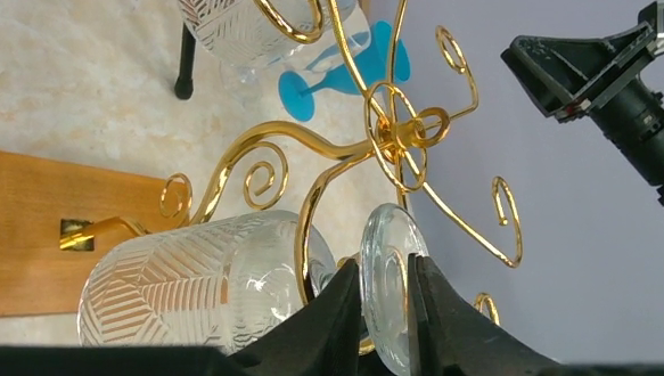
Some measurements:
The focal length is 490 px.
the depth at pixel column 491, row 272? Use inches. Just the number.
36.0
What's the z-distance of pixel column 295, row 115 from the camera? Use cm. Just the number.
71.0
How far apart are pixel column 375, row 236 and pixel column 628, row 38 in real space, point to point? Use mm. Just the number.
410
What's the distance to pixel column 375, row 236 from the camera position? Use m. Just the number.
0.151
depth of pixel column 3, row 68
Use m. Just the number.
0.425
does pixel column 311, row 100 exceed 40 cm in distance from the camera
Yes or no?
yes
